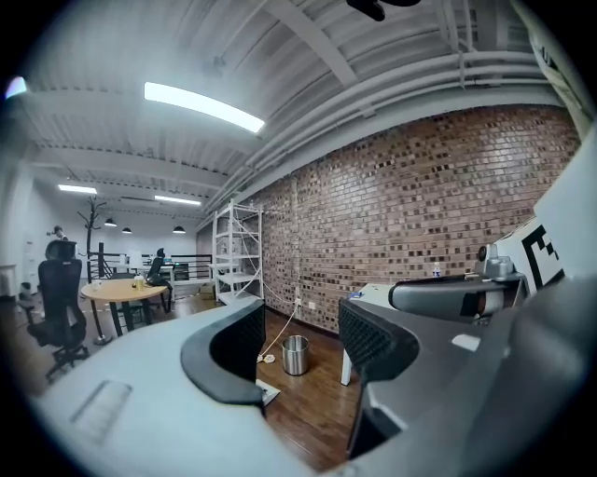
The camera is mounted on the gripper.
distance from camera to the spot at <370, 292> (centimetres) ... 102
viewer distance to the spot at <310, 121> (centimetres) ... 158
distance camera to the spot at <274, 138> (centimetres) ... 165
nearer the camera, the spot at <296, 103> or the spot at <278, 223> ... spot at <296, 103>
